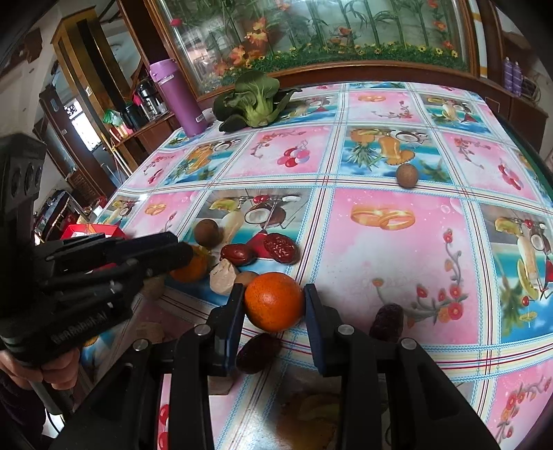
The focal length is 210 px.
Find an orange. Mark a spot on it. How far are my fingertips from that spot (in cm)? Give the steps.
Where the fingertips would meet: at (275, 292), depth ≈ 12.9 cm
Orange: at (273, 299), depth ≈ 10.5 cm
Forward = object depth − fingertip depth = 10.5 − 12.9 = -2.4 cm
Right of the fingertips ≈ -0.1 cm
Down from the fingertips ≈ -0.3 cm
Distance = √(forward² + right² + down²) = √((-2.4)² + (-0.1)² + (-0.3)²) = 2.4 cm
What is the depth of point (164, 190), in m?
0.304
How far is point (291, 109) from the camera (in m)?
0.371
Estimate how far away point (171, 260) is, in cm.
12.9
